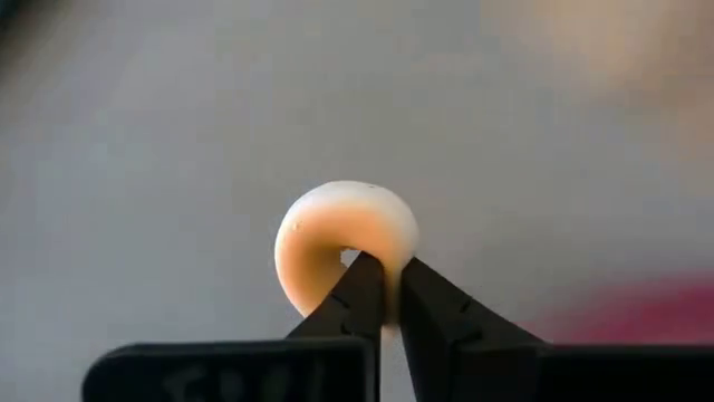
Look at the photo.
1. Is it the case that point column 300, row 332 lies farther from the camera than point column 283, row 17? (yes/no)
No
2. Estimate the camera's range to point column 68, row 68. [centimetres] Reply in plain English.
The camera sees point column 68, row 68 at a depth of 18.4 centimetres.
3. how far between point column 624, row 247 and point column 538, row 143
[centimetres] Reply in plain English.
Point column 538, row 143 lies at a distance from point column 624, row 247 of about 6.2 centimetres.
4. What's the distance between point column 348, row 26 and point column 283, row 17 in centimetres? Reply in plain English.
Point column 348, row 26 and point column 283, row 17 sit about 3.3 centimetres from each other.
5. I want to know how far point column 684, row 37 is from the camera. [centimetres] Reply in plain English.
The camera sees point column 684, row 37 at a depth of 16.5 centimetres.
6. What depth does the camera see point column 348, row 26 at in centimetres? Reply in plain English.
From the viewpoint of this photo, point column 348, row 26 is 17.6 centimetres away.
7. For this image, determine the depth of point column 624, row 247. [centimetres] Reply in plain English.
Point column 624, row 247 appears at a camera distance of 16.5 centimetres.
